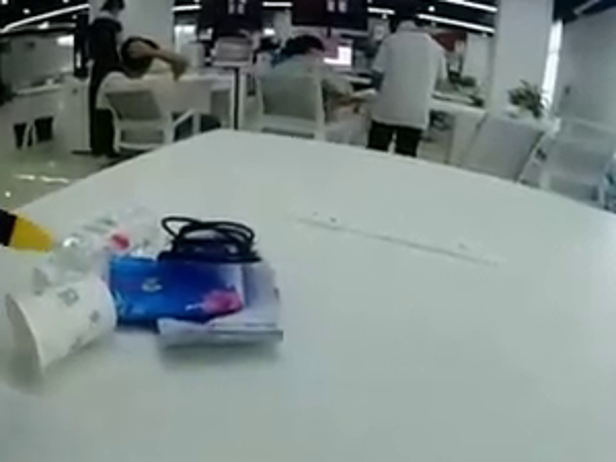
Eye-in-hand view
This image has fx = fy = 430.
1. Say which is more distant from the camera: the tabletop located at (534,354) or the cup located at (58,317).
The tabletop
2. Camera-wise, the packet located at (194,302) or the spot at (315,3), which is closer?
The packet located at (194,302)
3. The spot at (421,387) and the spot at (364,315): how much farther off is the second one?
93 millimetres
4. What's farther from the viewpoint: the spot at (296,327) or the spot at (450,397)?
The spot at (296,327)
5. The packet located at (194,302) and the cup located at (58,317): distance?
125 millimetres
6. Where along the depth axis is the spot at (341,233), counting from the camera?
619 millimetres
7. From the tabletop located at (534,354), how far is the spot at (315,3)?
3328 millimetres
